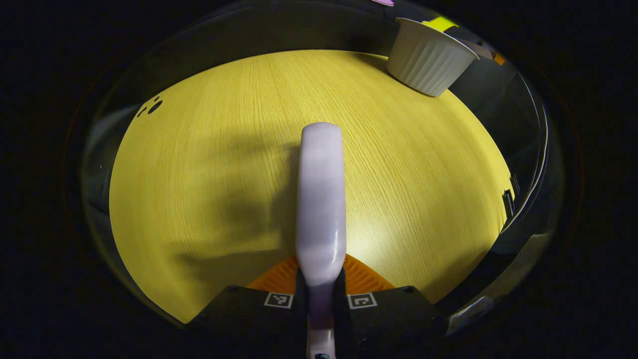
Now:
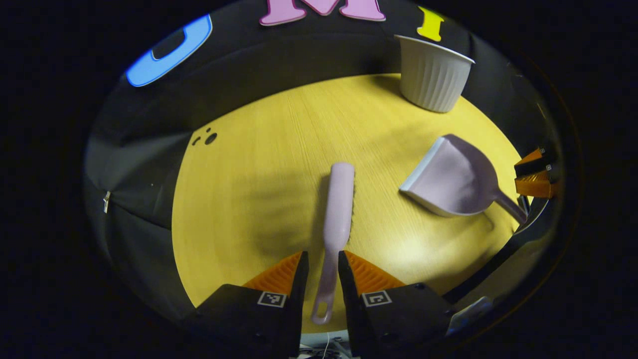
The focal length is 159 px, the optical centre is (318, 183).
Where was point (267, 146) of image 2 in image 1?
[215, 111]
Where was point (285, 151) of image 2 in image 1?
[237, 116]
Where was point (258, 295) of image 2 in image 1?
on the gripper
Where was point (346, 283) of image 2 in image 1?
on the gripper
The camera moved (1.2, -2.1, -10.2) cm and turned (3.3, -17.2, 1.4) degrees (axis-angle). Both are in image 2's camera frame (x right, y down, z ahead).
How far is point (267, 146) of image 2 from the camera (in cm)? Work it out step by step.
In image 1: (215, 111)
Lens distortion: too large to triangulate
Depth ≈ 34.8 cm
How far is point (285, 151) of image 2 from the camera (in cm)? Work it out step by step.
In image 1: (237, 116)
Lens distortion: too large to triangulate
Depth ≈ 33.2 cm
